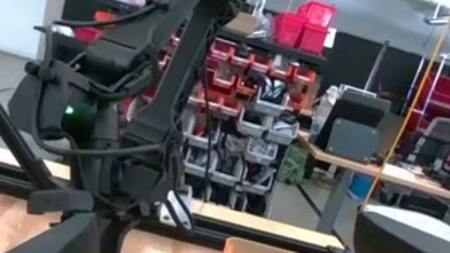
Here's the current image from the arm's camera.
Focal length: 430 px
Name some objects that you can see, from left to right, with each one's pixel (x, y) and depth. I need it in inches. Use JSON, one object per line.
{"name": "red storage bin", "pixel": [231, 106], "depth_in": 88.6}
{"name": "red storage bin", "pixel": [245, 89], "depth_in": 87.1}
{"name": "red storage bin", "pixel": [288, 27], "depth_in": 84.7}
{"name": "red storage bin", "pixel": [299, 74], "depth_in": 86.9}
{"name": "red storage bin", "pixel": [312, 38], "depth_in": 84.7}
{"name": "red storage bin", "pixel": [319, 14], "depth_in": 84.0}

